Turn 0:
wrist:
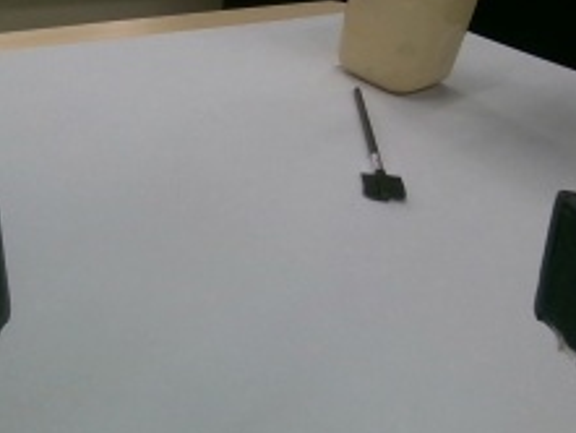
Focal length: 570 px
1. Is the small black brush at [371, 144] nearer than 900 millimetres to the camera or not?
Yep.
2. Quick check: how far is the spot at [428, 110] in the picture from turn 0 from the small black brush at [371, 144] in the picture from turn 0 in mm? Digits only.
103
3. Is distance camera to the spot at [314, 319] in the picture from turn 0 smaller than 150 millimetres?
Nope.
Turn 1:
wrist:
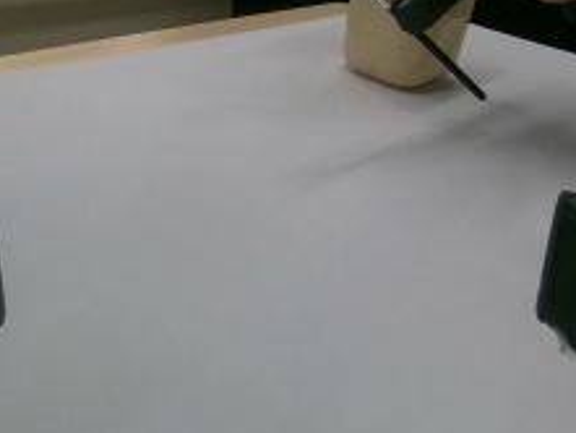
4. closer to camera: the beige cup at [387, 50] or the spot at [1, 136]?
spot at [1, 136]
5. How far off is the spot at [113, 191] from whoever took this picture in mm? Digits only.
312
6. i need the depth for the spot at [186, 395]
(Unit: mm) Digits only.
210
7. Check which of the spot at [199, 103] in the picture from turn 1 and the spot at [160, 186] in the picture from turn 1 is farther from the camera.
spot at [199, 103] in the picture from turn 1
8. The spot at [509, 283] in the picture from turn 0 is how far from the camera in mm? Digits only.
300
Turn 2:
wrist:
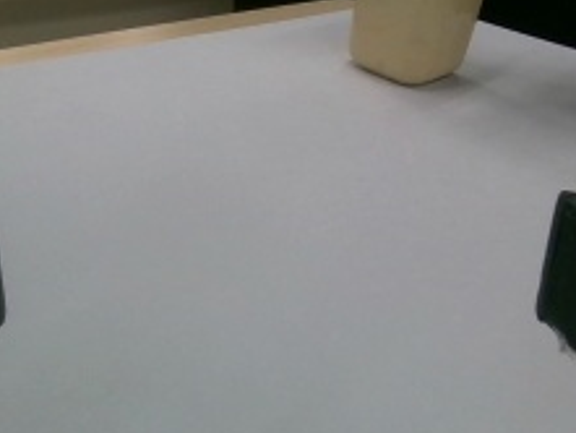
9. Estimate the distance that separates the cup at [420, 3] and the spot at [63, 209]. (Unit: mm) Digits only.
315
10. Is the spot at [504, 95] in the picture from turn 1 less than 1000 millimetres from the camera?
Yep.
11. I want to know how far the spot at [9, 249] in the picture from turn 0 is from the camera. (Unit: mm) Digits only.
244
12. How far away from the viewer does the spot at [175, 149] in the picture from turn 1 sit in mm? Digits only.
361
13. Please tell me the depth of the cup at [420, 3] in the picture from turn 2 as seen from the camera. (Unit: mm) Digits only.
443
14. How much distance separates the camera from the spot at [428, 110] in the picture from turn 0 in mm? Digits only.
468
